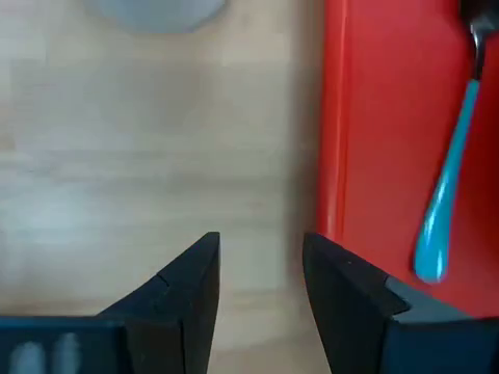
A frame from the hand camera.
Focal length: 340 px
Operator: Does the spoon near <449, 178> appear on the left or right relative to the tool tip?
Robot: right
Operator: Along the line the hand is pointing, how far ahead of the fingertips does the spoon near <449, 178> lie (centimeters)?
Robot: approx. 8.8 centimeters
